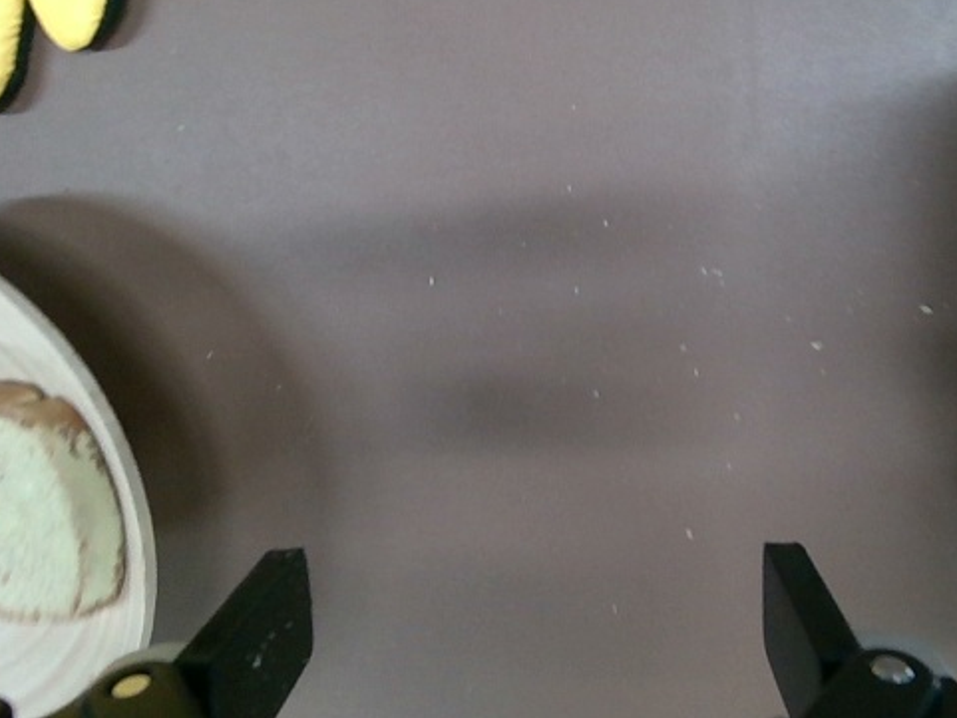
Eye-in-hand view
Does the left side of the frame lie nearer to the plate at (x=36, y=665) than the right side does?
Yes.

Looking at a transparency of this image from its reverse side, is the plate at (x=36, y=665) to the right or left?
Right.

